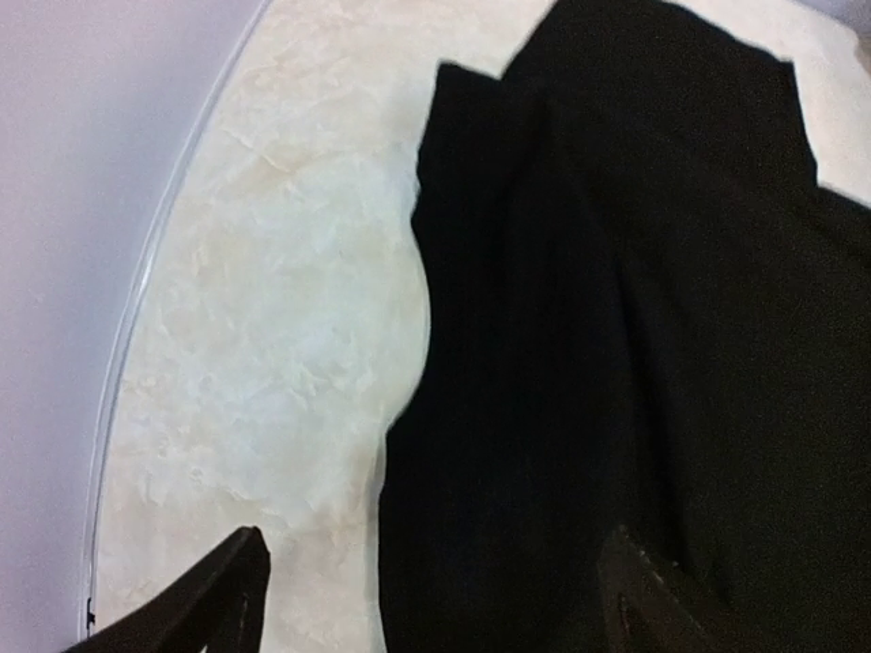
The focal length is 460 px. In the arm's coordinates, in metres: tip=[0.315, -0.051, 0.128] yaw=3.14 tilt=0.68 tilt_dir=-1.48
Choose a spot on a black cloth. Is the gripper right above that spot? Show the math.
Black cloth: pixel (648, 359)
Where the gripper would land: (453, 491)
Offset right in the picture ≈ 0.099 m
Offset up in the picture ≈ 0.060 m
Picture right, in the arm's axes = (cos(yaw), sin(yaw)) = (cos(3.14), sin(3.14)) = (-1.000, 0.002)
Picture up, in the arm's axes = (-sin(yaw), cos(yaw)) = (-0.002, -1.000)
Move = offset right × picture right + offset up × picture up = 0.099 × (-1.000, 0.002) + 0.060 × (-0.002, -1.000) = (-0.099, -0.060) m
Goal = tip + move = (0.315, -0.051) + (-0.099, -0.060) = (0.216, -0.111) m
Length of the move = √((-0.099)² + (-0.060)²) = 0.116 m
Lined up (within 0.02 m)? 0.116 ≥ 0.02, so no
